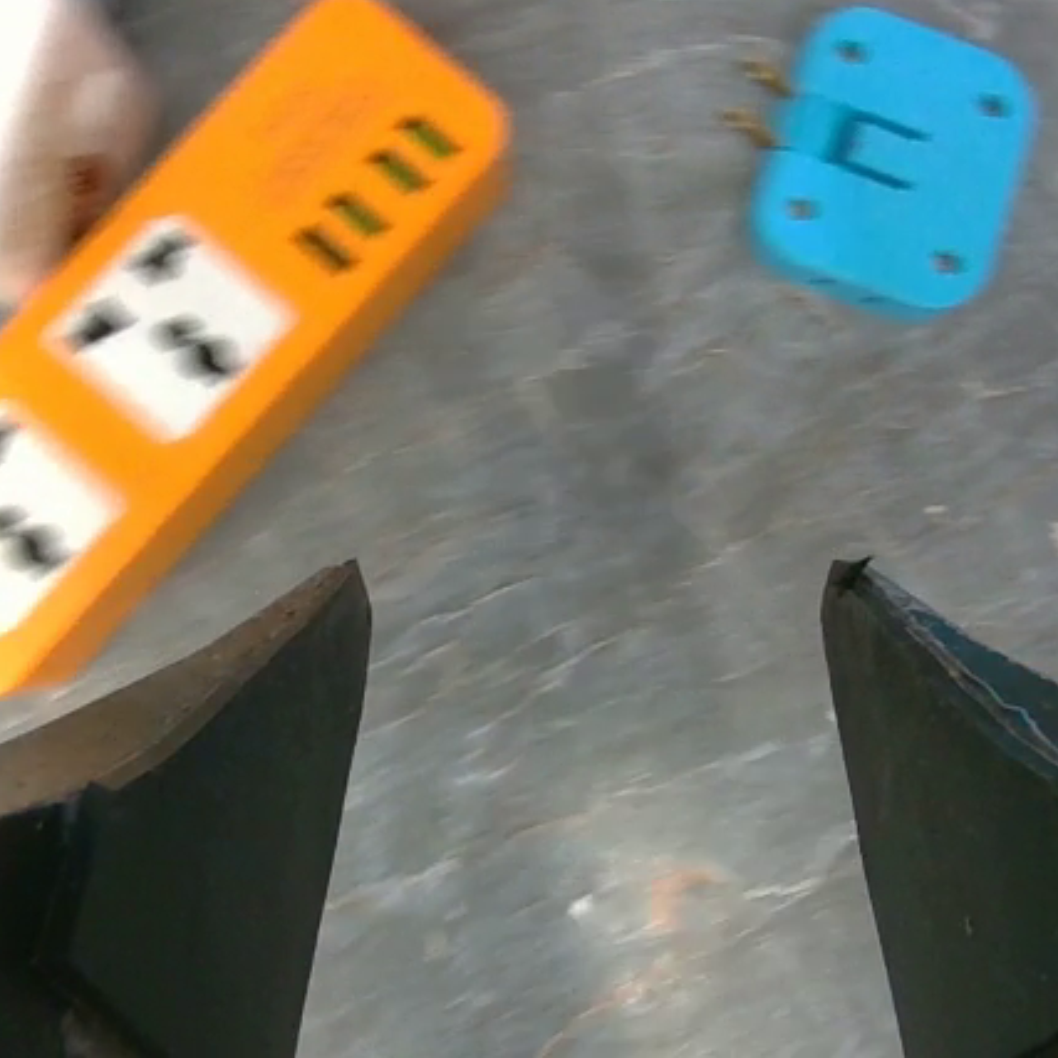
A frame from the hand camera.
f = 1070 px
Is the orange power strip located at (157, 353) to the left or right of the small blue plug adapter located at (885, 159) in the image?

Left

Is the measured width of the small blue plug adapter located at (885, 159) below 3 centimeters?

No

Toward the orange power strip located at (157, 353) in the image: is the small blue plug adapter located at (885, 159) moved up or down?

Down

